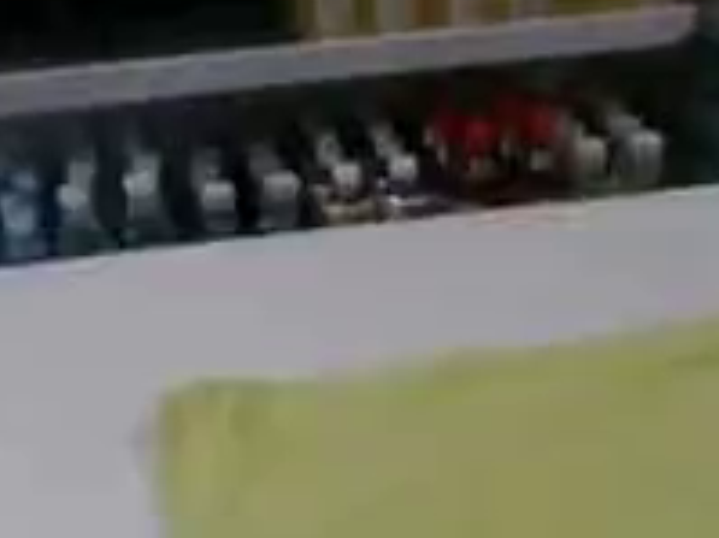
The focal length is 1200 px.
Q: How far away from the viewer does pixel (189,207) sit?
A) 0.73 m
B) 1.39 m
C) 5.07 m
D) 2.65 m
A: B) 1.39 m
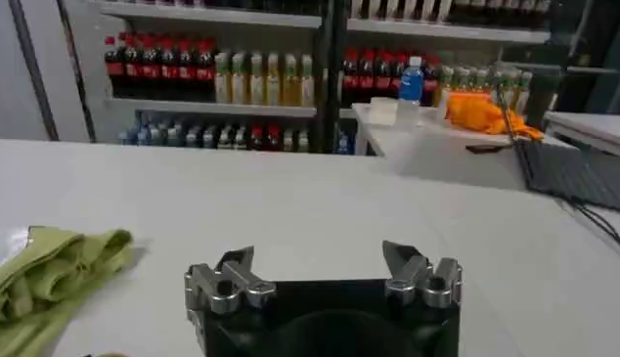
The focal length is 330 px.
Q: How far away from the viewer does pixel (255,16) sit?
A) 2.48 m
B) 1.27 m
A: B) 1.27 m
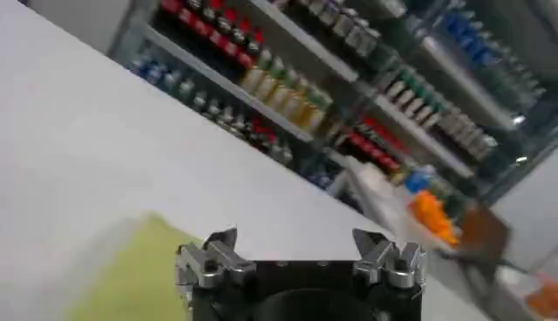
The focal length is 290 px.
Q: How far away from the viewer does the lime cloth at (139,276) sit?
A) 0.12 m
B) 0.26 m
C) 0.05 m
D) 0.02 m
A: B) 0.26 m
